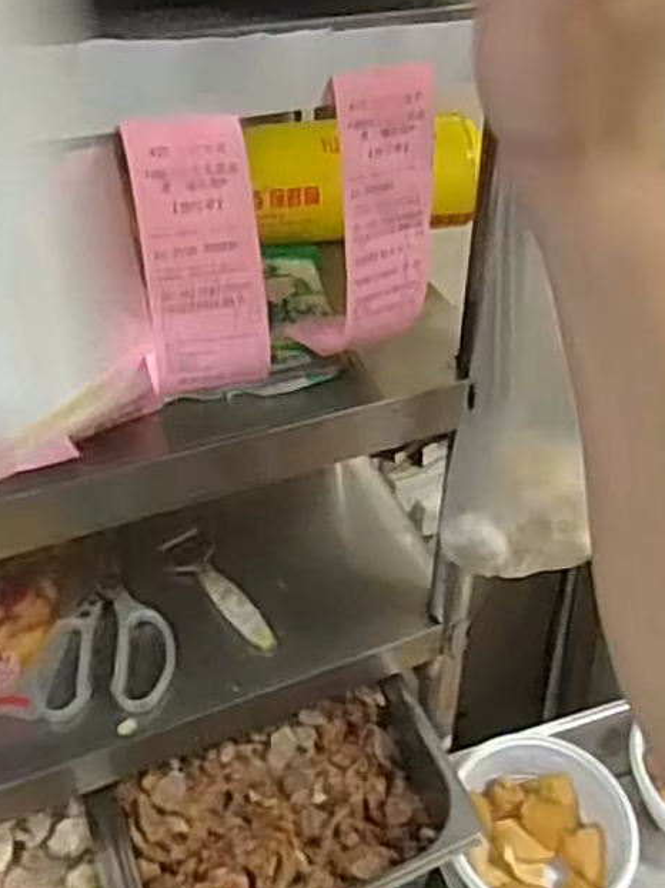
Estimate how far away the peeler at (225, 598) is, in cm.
80.1
